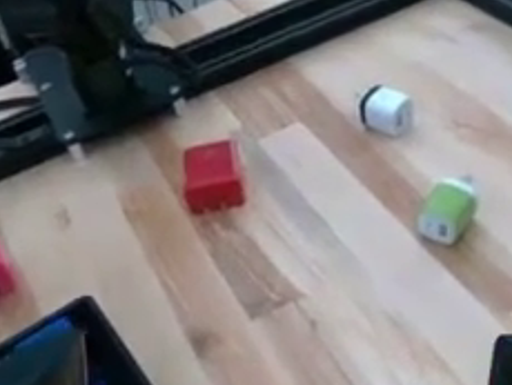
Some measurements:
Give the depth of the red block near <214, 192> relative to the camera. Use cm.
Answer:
57.1
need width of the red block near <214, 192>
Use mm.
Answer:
44
